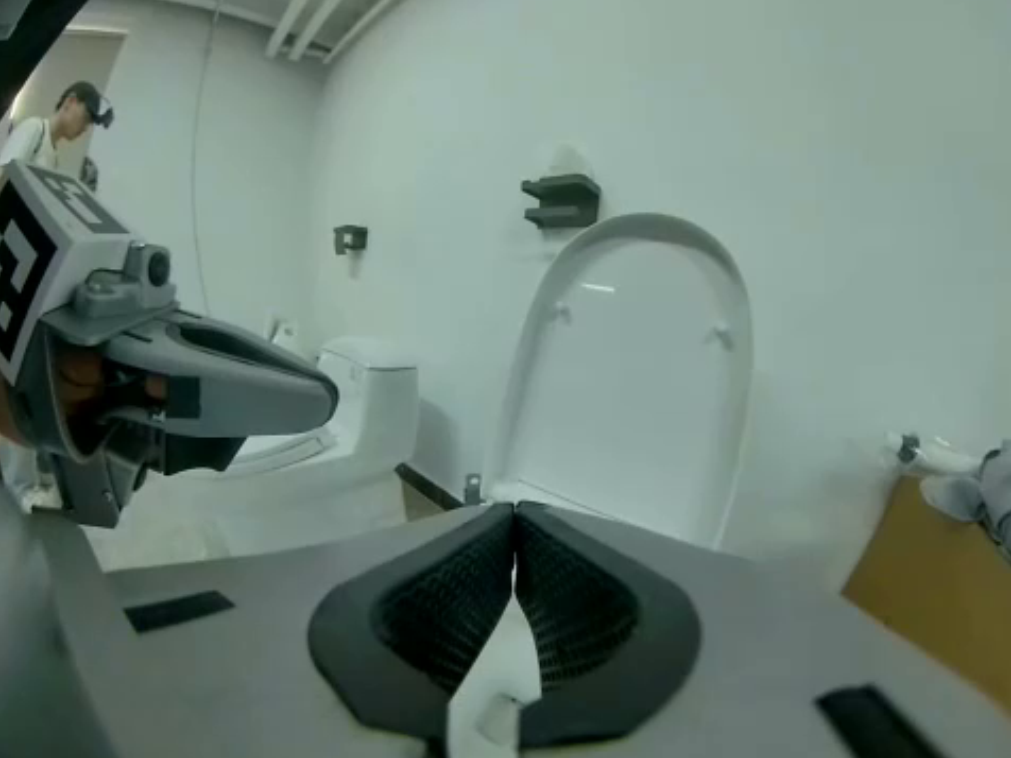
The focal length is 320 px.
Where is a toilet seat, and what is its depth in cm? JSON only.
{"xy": [633, 376], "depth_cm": 49.4}
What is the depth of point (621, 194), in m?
0.71
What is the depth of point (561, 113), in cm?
81.3
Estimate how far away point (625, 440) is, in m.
0.49
